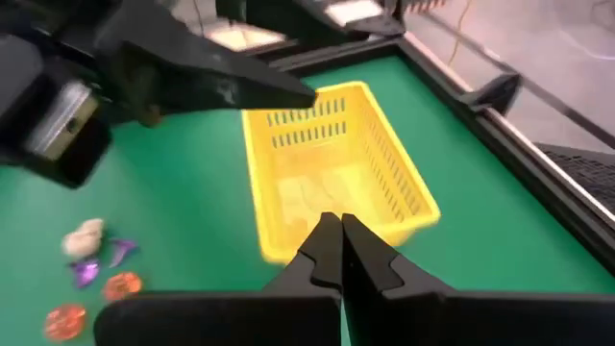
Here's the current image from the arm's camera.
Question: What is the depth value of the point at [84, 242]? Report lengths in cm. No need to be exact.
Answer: 24 cm

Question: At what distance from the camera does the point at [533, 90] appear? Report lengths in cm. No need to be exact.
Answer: 157 cm

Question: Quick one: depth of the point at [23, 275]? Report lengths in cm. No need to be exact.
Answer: 24 cm

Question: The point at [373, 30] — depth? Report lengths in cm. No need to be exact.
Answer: 41 cm

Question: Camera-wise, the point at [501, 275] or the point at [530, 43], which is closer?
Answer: the point at [501, 275]

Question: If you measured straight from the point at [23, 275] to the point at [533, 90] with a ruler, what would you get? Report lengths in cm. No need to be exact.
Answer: 197 cm

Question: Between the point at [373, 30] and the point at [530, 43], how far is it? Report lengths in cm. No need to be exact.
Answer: 205 cm

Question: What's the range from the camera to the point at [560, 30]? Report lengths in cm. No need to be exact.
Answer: 197 cm

